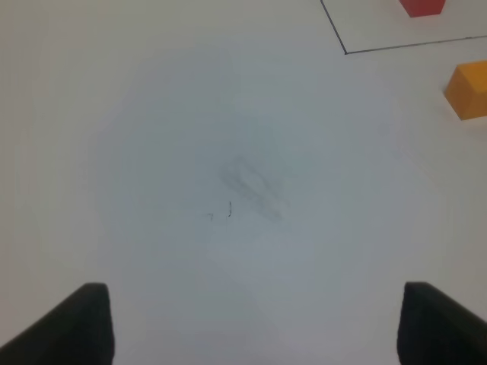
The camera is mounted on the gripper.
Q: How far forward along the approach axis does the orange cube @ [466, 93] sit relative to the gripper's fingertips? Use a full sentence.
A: The axial distance from the jaws to the orange cube @ [466, 93] is 34.5 cm.
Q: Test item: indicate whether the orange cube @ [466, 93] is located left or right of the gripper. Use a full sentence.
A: Compared with the jaws, the orange cube @ [466, 93] is off to the right.
